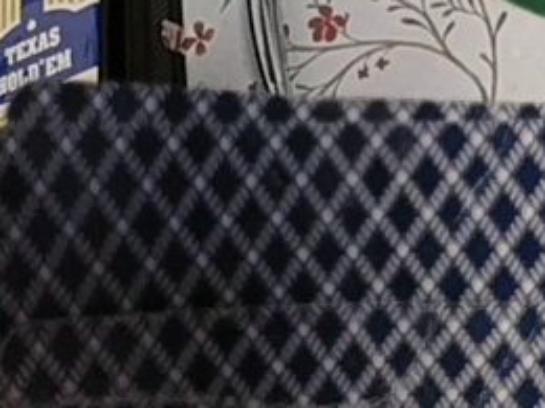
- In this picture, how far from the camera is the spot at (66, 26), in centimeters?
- 24.3 cm
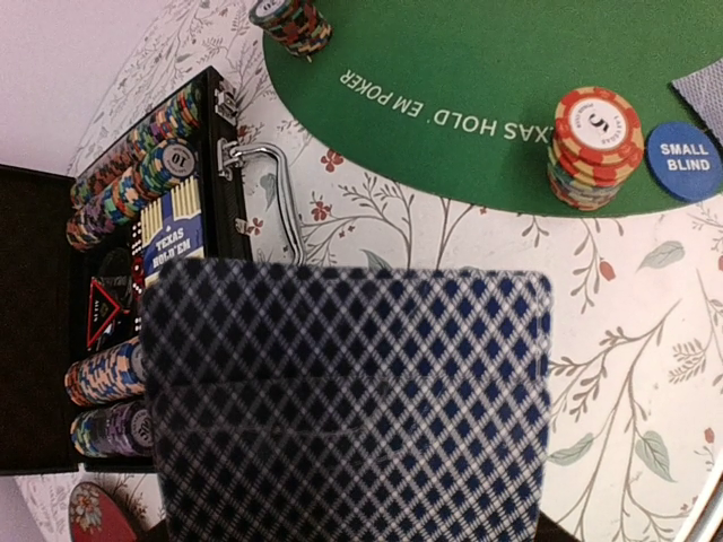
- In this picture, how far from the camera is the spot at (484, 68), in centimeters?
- 21.1 cm
